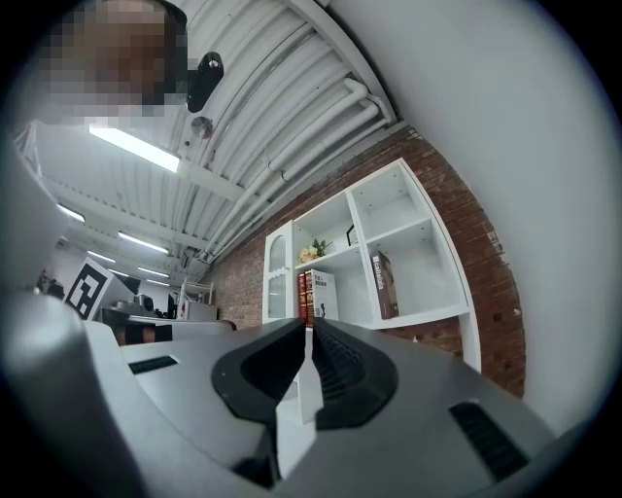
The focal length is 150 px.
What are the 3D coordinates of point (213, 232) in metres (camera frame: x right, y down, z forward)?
(-2.038, -0.294, 2.712)

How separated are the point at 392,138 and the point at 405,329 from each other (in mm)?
1347

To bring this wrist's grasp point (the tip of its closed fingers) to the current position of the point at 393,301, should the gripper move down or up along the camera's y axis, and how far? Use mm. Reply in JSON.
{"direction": "down", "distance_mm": 150}

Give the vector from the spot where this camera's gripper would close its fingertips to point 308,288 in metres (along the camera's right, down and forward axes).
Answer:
(-0.007, 0.147, 0.586)

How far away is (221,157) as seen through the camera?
54.13 inches

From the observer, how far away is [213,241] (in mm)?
2279

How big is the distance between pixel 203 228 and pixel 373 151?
10.181 ft

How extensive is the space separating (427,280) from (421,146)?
915 mm

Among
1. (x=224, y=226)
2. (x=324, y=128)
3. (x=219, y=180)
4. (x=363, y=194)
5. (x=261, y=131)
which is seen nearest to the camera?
(x=363, y=194)

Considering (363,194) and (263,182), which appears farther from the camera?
(263,182)

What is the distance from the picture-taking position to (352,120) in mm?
849

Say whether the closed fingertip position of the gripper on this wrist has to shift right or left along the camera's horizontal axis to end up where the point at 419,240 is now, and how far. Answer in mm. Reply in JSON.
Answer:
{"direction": "right", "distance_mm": 488}

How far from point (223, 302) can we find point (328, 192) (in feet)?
8.38

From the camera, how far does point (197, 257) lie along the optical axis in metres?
3.01

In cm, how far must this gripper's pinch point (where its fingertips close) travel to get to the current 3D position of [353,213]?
61.2

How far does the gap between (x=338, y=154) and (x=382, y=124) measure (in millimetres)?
427

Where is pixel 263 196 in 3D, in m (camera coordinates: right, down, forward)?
(-0.517, -0.545, 1.507)

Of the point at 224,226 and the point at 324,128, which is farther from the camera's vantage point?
the point at 224,226

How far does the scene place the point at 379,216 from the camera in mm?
805

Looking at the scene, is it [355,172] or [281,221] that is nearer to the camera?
[355,172]

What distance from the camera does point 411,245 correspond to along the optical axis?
1.999 ft

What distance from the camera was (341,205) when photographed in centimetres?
81.5

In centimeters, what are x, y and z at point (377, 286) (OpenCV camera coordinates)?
(23.2, 13.8, 48.1)

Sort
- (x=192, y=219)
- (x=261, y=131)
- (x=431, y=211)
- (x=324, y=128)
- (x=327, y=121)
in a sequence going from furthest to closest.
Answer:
(x=192, y=219) > (x=261, y=131) > (x=324, y=128) > (x=327, y=121) > (x=431, y=211)

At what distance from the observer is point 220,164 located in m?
1.46

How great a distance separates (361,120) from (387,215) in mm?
737

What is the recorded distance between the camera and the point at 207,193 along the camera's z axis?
181.4cm
